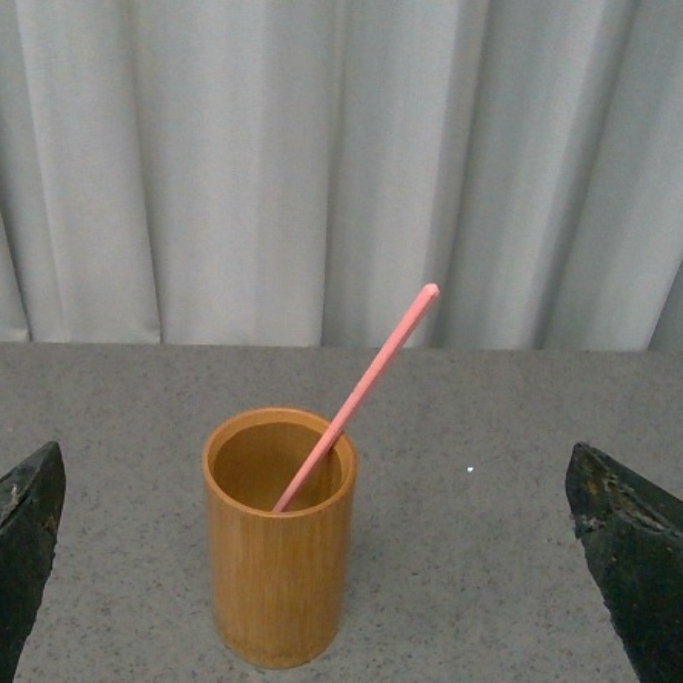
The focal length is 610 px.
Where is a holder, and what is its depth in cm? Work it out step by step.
Pixel: (279, 540)
Opposite edges: (209, 538), (349, 538)
Span in the image = 349 − 209 = 140 px
Physical span ≈ 7.3 cm
Depth = focal length × physical span ÷ span in the image = 610 × 7.3 ÷ 140 = 31.8 cm
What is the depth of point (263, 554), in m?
0.303
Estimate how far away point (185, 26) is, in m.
0.513
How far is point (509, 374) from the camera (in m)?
0.601
